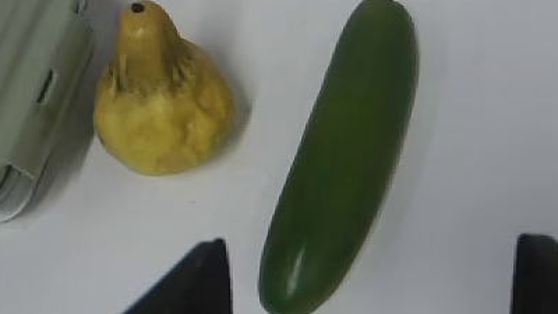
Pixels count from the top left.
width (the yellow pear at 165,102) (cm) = 6.4
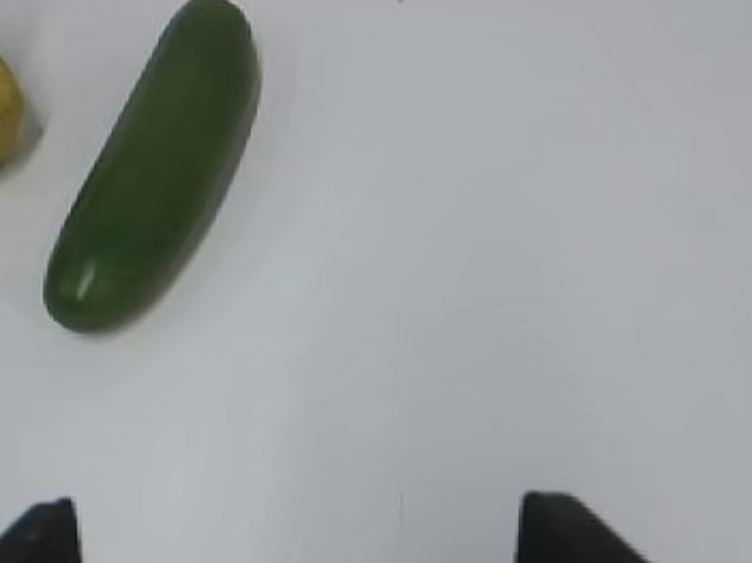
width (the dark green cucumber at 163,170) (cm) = 4.9
